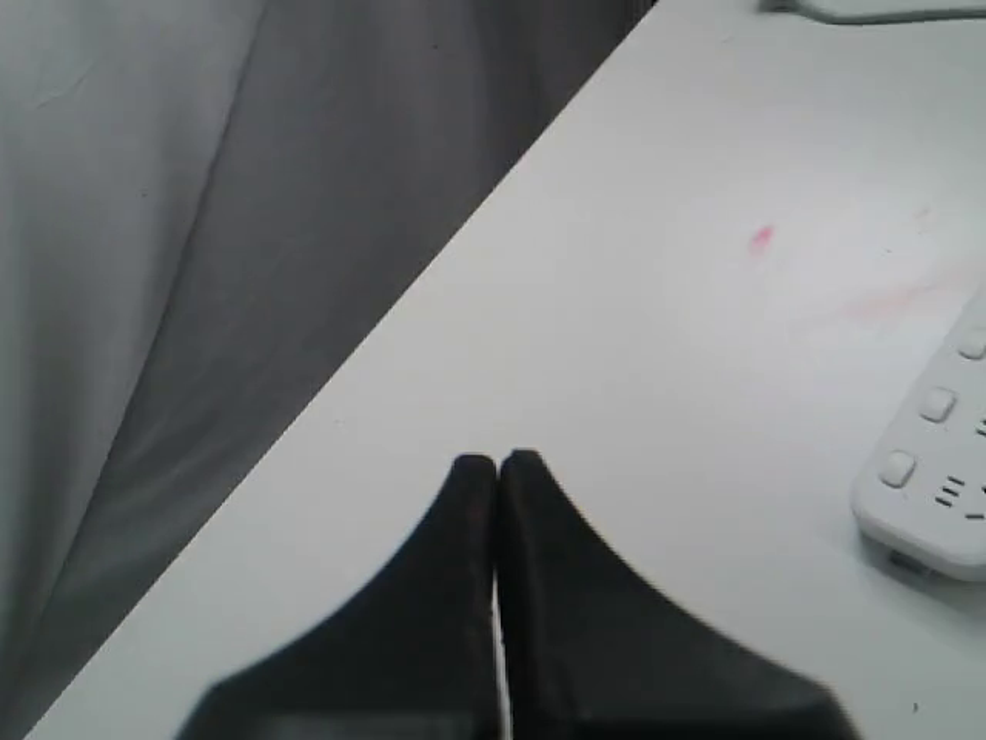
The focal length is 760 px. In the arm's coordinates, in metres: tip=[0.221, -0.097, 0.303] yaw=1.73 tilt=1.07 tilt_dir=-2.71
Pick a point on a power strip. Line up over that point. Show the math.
Power strip: pixel (932, 470)
Spot straight below the gripper: below the picture
Offset right in the picture ≈ 0.095 m
Offset up in the picture ≈ 0.130 m
Picture right, in the arm's axes = (cos(yaw), sin(yaw)) = (cos(1.73), sin(1.73)) = (-0.159, 0.987)
Picture up, in the arm's axes = (-sin(yaw), cos(yaw)) = (-0.987, -0.159)
Move = offset right × picture right + offset up × picture up = 0.095 × (-0.159, 0.987) + 0.130 × (-0.987, -0.159) = (-0.143, 0.073) m
Target = tip + move = (0.221, -0.097) + (-0.143, 0.073) = (0.078, -0.024) m
Length of the move = √((-0.143)² + 0.073²) = 0.161 m
Lined up before moving (within 0.02 m)? 0.161 ≥ 0.02, so no
